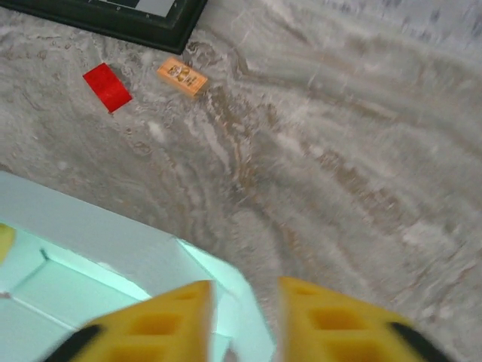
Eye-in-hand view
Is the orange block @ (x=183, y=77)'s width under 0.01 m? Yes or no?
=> No.
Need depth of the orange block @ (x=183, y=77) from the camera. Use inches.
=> Maybe 13.9 in.
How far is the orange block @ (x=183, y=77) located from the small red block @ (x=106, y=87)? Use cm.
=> 9.2 cm
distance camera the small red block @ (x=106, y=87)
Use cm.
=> That's 34.7 cm.
